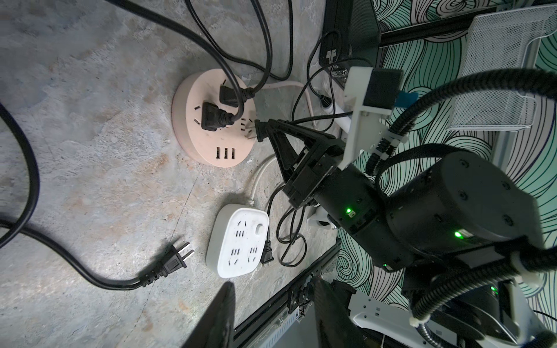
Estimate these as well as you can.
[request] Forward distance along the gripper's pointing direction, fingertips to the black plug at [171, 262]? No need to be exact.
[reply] 4 inches.
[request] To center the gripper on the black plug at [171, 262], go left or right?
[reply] Pretty sure it's left.
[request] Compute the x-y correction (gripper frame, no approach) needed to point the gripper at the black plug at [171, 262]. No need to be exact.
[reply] It's 5 inches left and 4 inches down.
